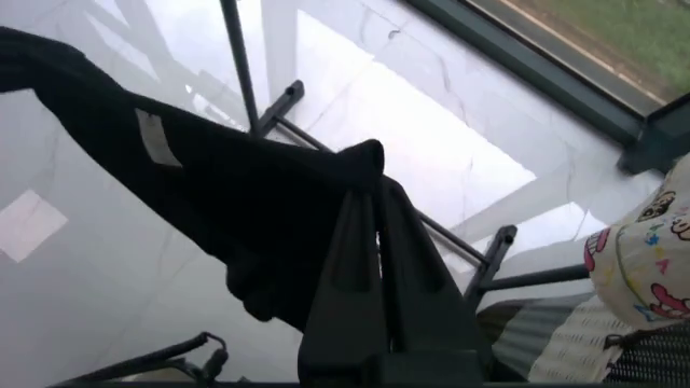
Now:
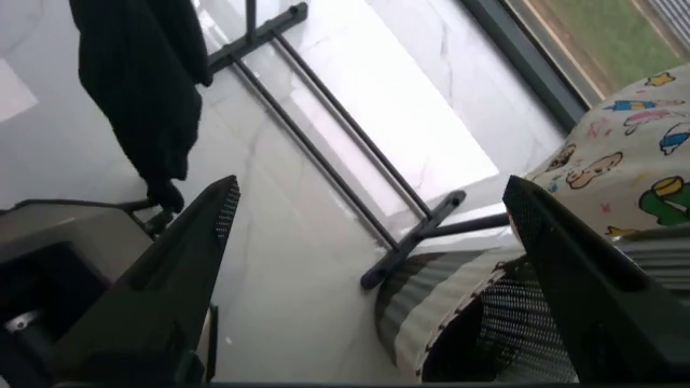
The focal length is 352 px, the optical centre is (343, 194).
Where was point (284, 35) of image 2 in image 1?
[286, 117]
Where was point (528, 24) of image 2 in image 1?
[526, 34]
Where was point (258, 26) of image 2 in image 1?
[260, 117]
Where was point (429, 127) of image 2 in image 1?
[457, 166]
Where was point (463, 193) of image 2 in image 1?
[513, 227]
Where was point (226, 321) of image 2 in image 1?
out of view
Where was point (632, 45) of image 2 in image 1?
[647, 28]
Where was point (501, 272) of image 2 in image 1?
[617, 350]
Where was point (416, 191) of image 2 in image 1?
[463, 237]
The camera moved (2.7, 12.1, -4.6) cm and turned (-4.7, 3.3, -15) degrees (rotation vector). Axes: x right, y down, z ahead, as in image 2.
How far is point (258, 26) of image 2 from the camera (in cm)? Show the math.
In image 1: (260, 117)
Lens distortion: small
Without the rotation = (260, 117) rotated by (4.7, -3.3, 15) degrees = (264, 63)
Disparity in y = 63 - 26 = 37 px
Pixels from centre = 63 - 194 = -131 px
Depth = (focal length × move down - pixels from centre × move ahead) / disparity = (352 × 12.1 - (-131) × (-4.6)) / 37 = (4259.2 - 602.6) / 37 = 3656.6 / 37 = 98.8 cm
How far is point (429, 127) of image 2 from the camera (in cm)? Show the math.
In image 1: (457, 166)
Lens distortion: small
Without the rotation = (457, 166) rotated by (4.7, -3.3, 15) degrees = (443, 165)
Disparity in y = 165 - 127 = 38 px
Pixels from centre = 165 - 194 = -29 px
Depth = (focal length × move down - pixels from centre × move ahead) / disparity = (352 × 12.1 - (-29) × (-4.6)) / 38 = (4259.2 - 133.4) / 38 = 4125.8 / 38 = 108.6 cm
